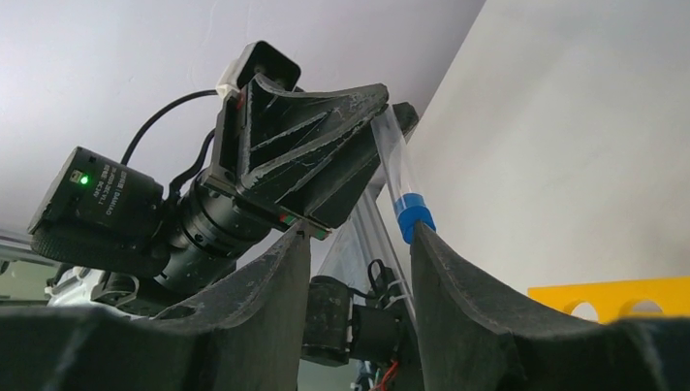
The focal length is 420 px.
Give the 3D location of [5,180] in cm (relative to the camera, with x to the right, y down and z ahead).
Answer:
(-52.5, -2.3, 66.6)

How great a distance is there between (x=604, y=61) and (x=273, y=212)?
12.41 inches

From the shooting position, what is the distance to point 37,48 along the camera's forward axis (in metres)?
0.571

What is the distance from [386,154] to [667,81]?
0.254 meters

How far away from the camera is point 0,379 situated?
0.032 meters

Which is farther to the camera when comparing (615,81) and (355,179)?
(615,81)

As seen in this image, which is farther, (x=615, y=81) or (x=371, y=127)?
(x=615, y=81)

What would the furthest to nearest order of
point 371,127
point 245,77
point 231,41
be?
point 231,41
point 245,77
point 371,127

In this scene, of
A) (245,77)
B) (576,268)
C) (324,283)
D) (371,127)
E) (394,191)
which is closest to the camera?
(394,191)

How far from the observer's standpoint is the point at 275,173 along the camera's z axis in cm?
20.1

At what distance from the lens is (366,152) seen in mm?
204

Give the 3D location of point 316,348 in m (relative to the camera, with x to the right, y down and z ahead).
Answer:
(-0.029, 0.157, 0.437)

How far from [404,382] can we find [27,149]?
63.5 cm

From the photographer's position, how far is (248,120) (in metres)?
0.239

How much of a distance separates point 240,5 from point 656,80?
1.659 feet

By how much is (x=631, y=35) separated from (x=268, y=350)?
385 millimetres

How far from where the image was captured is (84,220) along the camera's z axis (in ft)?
0.787

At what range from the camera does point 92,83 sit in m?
0.607

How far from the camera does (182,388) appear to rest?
52 mm

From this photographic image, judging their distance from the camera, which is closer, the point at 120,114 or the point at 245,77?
the point at 245,77

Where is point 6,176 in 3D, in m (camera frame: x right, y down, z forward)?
(-0.520, -0.030, 0.662)

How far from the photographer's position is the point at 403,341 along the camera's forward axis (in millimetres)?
493

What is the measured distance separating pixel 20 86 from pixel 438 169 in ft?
1.932
